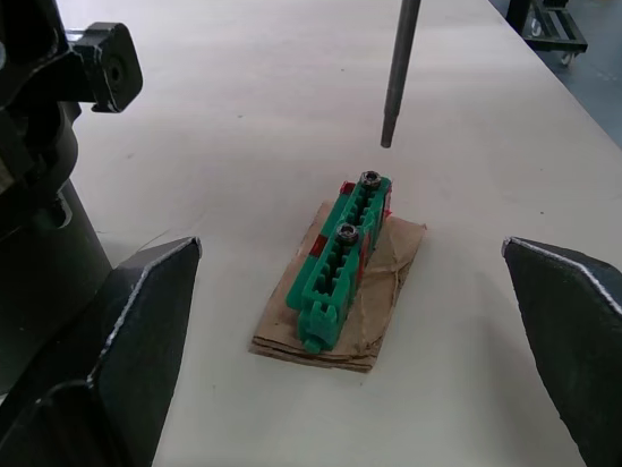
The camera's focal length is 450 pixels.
- At which pixel can you see a tape measure, and how far away, in inches?
= No tape measure in view.
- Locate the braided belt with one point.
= Not in frame.
- Find the small green block. Give the pixel, then the depth in inches.
= <341, 259>, 4 inches
- distance from point <425, 205> to point <188, 439>? In inches, please. Roughly is fine.
= 3
